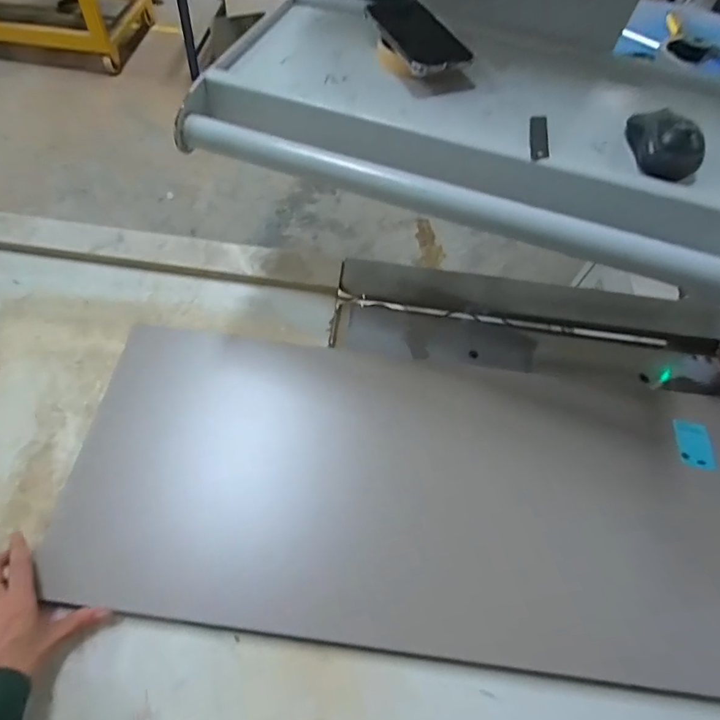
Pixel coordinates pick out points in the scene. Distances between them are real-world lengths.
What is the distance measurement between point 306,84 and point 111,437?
18.42 inches

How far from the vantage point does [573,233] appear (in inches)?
17.15

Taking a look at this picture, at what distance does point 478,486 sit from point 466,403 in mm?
106

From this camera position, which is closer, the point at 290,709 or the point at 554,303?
the point at 290,709

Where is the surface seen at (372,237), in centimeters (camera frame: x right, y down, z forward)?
(4.9, -59.4, 223.0)

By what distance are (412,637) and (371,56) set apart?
69.9 centimetres

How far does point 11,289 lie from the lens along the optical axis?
628 millimetres

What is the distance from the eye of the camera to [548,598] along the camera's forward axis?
1.738 feet

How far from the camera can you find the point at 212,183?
90.10 inches

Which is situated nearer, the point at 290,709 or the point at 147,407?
the point at 290,709

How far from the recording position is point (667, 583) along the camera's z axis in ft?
1.75

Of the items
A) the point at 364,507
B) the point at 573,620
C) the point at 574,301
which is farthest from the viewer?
the point at 574,301

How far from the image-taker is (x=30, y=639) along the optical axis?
384 millimetres

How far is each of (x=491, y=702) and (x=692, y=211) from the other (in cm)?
49.3

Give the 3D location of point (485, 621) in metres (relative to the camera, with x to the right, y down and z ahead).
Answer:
(0.141, 0.302, 0.538)

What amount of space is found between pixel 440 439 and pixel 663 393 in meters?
0.31

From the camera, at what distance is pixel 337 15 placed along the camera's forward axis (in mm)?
600

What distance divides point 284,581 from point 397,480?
0.19 meters

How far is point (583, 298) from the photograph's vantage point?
0.96m

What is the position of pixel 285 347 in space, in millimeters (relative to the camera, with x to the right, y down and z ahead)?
(-109, -18, 645)

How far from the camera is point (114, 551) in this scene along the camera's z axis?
1.622ft

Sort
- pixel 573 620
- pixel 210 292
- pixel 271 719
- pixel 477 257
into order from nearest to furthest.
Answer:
pixel 271 719
pixel 573 620
pixel 210 292
pixel 477 257
